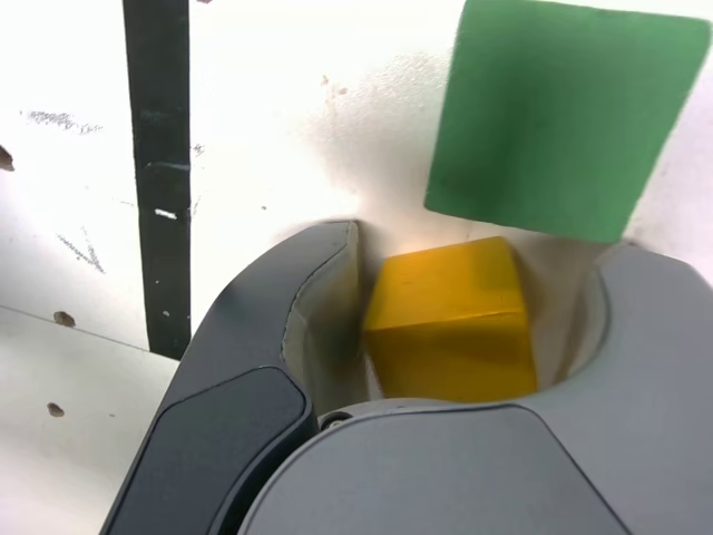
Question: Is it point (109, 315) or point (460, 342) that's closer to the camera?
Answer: point (460, 342)

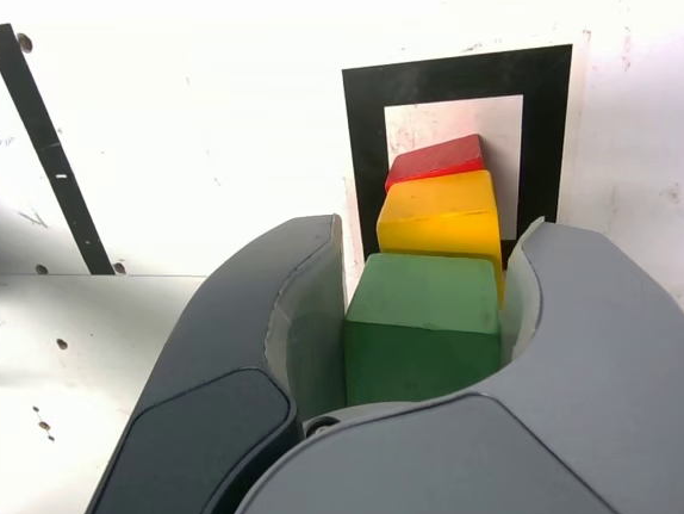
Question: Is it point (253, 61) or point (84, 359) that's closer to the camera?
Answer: point (253, 61)

